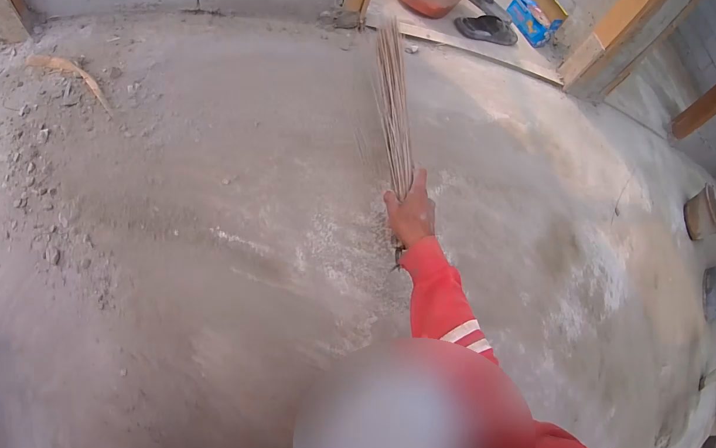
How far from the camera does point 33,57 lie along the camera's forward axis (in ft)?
1.89

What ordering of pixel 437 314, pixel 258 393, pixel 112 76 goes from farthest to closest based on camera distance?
pixel 112 76, pixel 258 393, pixel 437 314

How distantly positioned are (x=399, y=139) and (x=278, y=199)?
0.833ft

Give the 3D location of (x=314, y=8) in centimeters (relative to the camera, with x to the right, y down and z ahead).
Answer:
(-8.3, -54.0, 78.7)

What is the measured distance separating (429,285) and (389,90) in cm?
37.9

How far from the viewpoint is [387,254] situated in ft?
2.31

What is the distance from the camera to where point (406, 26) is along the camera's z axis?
35.49 inches

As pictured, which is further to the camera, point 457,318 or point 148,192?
point 148,192

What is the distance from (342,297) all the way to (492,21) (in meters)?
1.03

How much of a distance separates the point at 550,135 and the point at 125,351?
3.948 ft

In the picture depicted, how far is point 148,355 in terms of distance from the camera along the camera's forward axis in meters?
0.52

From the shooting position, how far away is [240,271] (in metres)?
0.61

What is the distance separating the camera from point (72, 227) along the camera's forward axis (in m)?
0.52

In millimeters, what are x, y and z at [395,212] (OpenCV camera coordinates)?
(59, -17, 560)

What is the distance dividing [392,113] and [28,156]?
77.9 centimetres

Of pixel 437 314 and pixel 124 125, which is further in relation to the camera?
pixel 124 125

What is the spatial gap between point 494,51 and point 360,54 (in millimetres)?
485

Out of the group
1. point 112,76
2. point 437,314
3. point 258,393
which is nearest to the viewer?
point 437,314

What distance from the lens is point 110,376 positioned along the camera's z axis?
19.05 inches

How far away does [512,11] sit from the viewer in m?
1.08

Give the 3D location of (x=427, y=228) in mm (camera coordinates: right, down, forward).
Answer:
(107, 7, 547)

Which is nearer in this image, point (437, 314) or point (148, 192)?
point (437, 314)

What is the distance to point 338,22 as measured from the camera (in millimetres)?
829
